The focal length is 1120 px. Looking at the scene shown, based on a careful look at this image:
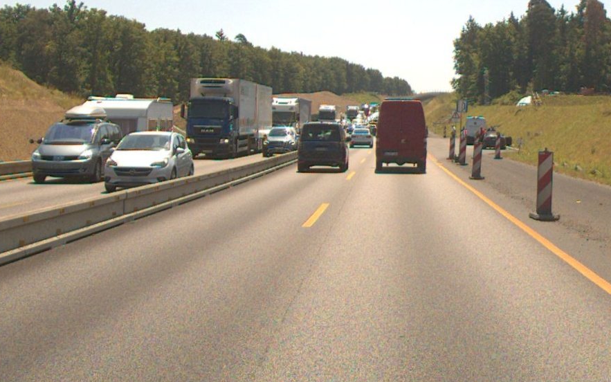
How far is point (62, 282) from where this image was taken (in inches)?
468

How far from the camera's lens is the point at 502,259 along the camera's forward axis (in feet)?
45.8

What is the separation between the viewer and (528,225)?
61.5ft

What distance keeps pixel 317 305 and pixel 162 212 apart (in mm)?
11906

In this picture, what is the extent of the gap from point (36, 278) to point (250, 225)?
6.88m

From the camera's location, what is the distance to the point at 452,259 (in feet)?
45.0

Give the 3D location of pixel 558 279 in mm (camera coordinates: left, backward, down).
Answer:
(-2721, -11888, 913)

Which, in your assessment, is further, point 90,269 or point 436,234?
point 436,234

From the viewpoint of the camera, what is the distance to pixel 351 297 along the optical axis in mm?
10629

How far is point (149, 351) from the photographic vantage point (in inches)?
320

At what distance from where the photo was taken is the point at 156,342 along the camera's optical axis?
27.7 feet

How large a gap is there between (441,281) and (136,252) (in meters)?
4.62

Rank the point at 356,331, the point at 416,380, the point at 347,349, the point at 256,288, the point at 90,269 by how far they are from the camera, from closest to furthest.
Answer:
the point at 416,380 → the point at 347,349 → the point at 356,331 → the point at 256,288 → the point at 90,269

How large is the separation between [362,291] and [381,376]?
3833 millimetres

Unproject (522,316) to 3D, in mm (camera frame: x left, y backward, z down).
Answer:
(-1864, -9517, 1029)

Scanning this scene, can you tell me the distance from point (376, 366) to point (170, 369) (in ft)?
4.46

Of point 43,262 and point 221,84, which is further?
point 221,84

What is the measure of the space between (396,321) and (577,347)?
1686 millimetres

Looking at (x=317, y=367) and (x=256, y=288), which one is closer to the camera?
(x=317, y=367)

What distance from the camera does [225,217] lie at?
20.2 metres

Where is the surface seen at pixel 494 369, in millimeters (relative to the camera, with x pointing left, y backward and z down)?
(-1241, -7320, 1120)

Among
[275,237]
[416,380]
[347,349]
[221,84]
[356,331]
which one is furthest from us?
[221,84]

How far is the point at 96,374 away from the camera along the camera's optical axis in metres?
7.38
